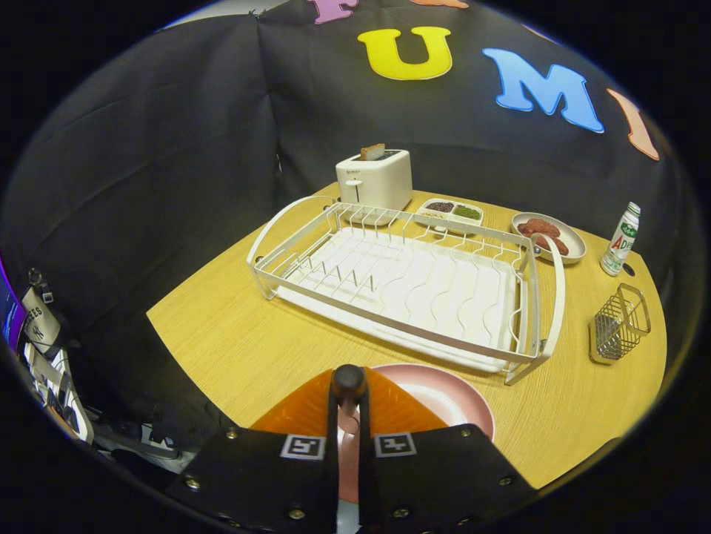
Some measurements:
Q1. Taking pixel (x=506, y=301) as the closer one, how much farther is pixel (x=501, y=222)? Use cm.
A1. 21.8 centimeters farther.

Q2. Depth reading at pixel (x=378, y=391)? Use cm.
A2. Pixel (x=378, y=391) sits about 10.8 centimeters away.

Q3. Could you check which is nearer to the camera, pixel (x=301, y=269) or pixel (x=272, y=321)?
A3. I'd say pixel (x=272, y=321).

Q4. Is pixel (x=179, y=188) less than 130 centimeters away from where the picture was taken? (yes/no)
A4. Yes.

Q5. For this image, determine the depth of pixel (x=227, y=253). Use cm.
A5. It's roughly 55.6 centimeters from the lens.

